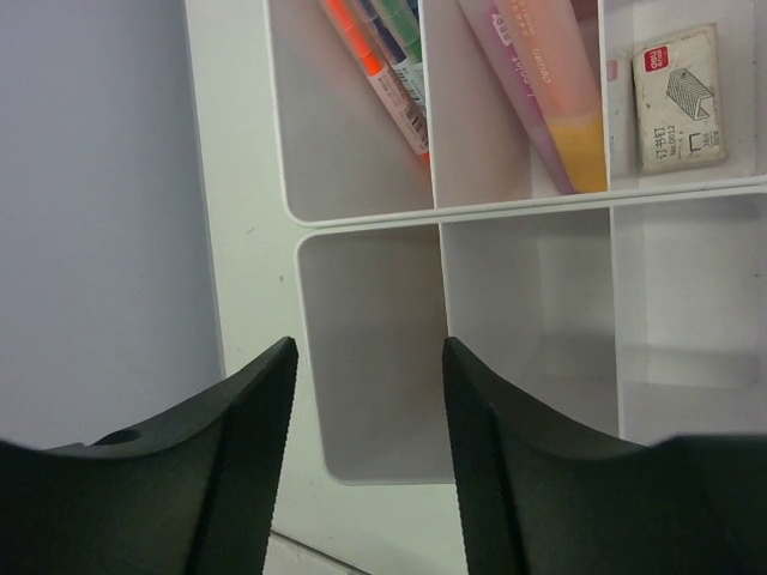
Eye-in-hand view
Euclidean distance, fingertips → the organiser box at (358, 221)?
Answer:
1.9 inches
Euclidean distance, fingertips → the eraser at (676, 101)?
Answer:
6.6 inches
